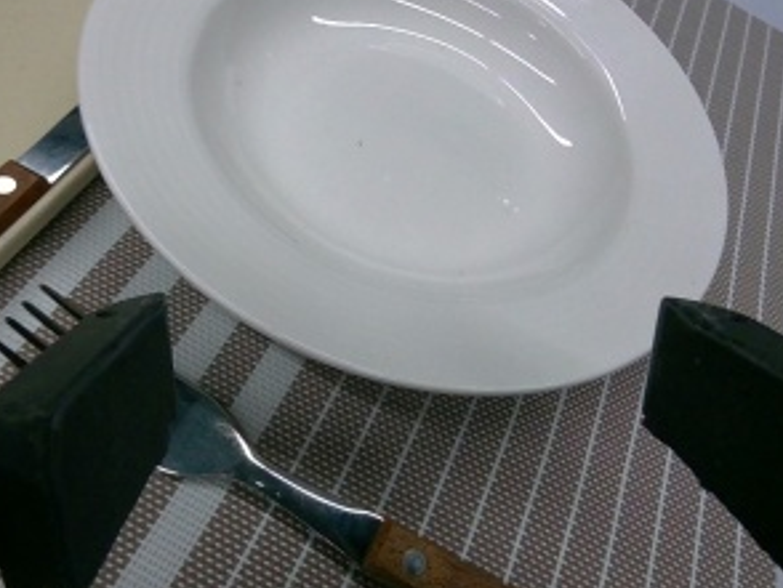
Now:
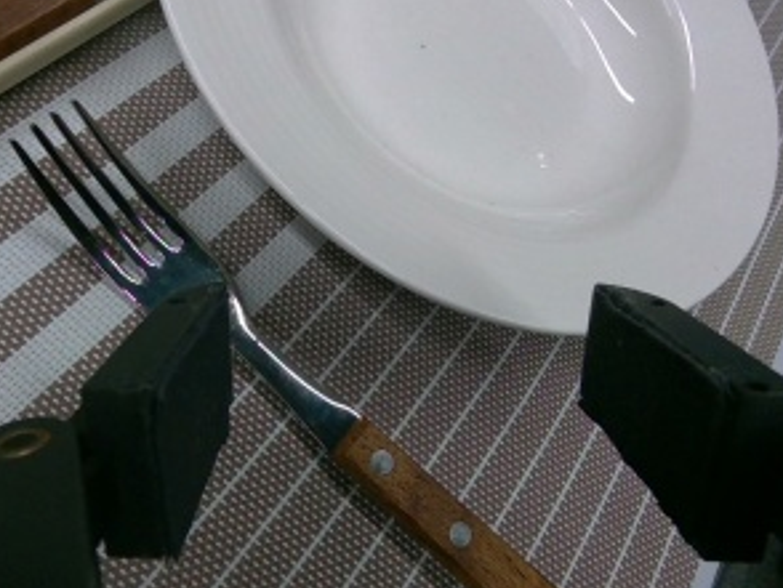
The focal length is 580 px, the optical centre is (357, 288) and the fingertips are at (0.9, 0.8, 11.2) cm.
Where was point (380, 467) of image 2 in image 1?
[413, 567]
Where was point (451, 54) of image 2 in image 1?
[389, 144]
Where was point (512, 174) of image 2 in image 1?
[477, 240]
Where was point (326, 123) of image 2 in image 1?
[280, 246]
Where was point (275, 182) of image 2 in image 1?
[241, 315]
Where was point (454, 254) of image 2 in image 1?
[433, 337]
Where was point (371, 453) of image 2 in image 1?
[401, 555]
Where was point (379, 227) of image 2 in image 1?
[352, 332]
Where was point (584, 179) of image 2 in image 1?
[547, 226]
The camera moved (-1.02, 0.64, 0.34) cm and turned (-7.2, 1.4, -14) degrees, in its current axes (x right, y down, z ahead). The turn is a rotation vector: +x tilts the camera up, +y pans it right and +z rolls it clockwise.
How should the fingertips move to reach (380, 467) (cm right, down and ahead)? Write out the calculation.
Match in image 1: (413, 567)
Lens distortion: small
With the camera's turn undone = (413, 567) rotated by (7.2, -1.4, 14) degrees = (339, 486)
Parallax in x = 339 − 380 = -41 px
Pixels from centre = 339 − 357 = -18 px
Depth = (focal length × move right − pixels from centre × move ahead) ÷ parallax = (580 × (-1.02) − (-18) × 0.34) ÷ (-41) = (-591.6 − (-6.12)) ÷ (-41) = -585.48 ÷ (-41) = 14.3 cm
Right of the camera = (x − centre x) × depth ÷ focal length = (380 − 357) × 14.3 ÷ 580 = 0.6 cm
Down from the camera = (y − centre y) × depth ÷ focal length = (467 − 288) × 14.3 ÷ 580 = 4.4 cm
Offset = (right, down, depth) − fingertips = (0.6, 4.4, 14.3) − (0.9, 0.8, 11.2) = (-0.3, 3.6, 3.1) cm
Is that point where the fingertips would close? no
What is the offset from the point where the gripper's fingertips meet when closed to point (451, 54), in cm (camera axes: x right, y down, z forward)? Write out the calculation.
Match in image 1: (389, 144)
Lens distortion: small
With the camera's turn undone = (389, 144) rotated by (7.2, -1.4, 14) degrees = (420, 76)
Parallax in x = 420 − 451 = -31 px
Pixels from centre = 420 − 357 = 63 px
Depth = (focal length × move right − pixels from centre × move ahead) ÷ parallax = (580 × (-1.02) − 63 × 0.34) ÷ (-31) = (-591.6 − 21.42) ÷ (-31) = -613.02 ÷ (-31) = 19.8 cm
Right of the camera = (x − centre x) × depth ÷ focal length = (451 − 357) × 19.8 ÷ 580 = 3.2 cm
Down from the camera = (y − centre y) × depth ÷ focal length = (54 − 288) × 19.8 ÷ 580 = -8.0 cm
Offset = (right, down, depth) − fingertips = (3.2, -8.0, 19.8) − (0.9, 0.8, 11.2) = (2.3, -8.8, 8.6) cm
Is that point where the fingertips would close? no
